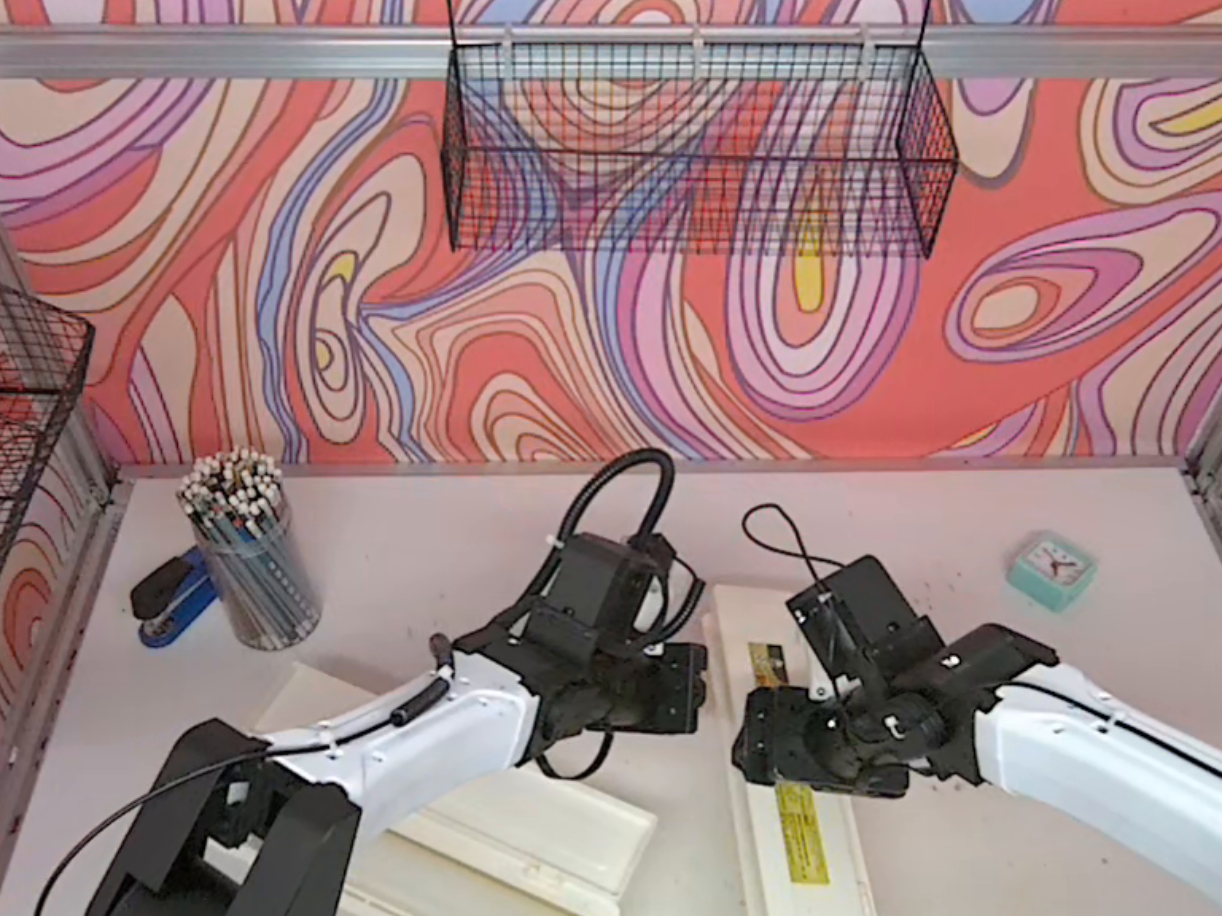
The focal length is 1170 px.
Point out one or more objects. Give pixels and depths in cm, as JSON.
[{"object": "cup of pencils", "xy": [237, 500], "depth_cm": 95.3}]
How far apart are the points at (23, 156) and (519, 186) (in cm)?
41.9
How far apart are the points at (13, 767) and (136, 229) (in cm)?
50.0
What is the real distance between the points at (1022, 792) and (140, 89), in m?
0.858
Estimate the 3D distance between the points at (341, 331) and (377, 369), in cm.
5.3
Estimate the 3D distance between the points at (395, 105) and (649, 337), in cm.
32.1
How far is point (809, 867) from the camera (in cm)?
82.4
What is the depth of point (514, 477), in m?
1.271
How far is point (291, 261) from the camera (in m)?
1.080
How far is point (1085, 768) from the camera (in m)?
0.562
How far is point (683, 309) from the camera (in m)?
1.125
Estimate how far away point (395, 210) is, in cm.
104.3
